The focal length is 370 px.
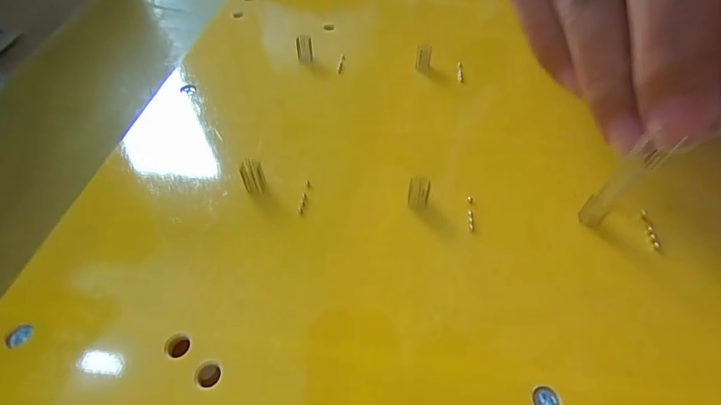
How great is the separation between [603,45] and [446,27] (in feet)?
0.426

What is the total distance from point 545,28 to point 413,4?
0.120 meters

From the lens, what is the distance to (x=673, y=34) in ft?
0.246

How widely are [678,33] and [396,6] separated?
151mm

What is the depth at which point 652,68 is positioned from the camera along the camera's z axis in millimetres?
79

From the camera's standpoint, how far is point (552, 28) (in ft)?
0.316

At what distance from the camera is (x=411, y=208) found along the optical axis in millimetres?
107

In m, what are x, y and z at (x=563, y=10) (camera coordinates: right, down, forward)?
(0.050, -0.047, 0.091)

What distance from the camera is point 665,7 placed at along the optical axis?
7.4 centimetres

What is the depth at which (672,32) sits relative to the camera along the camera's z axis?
7.5cm

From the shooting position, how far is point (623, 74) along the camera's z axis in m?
0.088

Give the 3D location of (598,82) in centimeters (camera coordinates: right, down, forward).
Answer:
(5.9, -3.0, 9.2)

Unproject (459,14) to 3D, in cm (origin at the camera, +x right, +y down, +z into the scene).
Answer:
(5.3, -10.1, 20.1)

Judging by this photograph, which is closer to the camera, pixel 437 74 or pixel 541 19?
pixel 541 19

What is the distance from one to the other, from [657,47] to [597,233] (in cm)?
4.8

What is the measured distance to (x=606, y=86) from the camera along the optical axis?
3.60 inches

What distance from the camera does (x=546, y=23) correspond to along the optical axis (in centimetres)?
9.6

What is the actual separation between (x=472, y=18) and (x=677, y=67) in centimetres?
14.3
